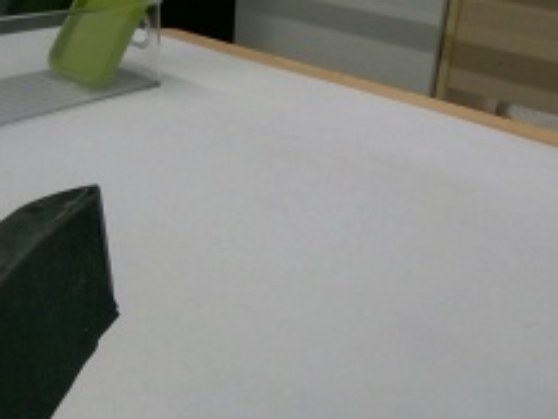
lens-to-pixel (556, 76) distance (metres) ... 1.36
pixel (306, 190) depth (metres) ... 0.34
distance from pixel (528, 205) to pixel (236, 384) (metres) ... 0.22
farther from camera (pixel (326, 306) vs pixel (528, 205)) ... pixel (528, 205)
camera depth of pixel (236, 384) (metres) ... 0.21
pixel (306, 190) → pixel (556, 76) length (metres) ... 1.28
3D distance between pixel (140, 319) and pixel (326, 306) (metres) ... 0.08
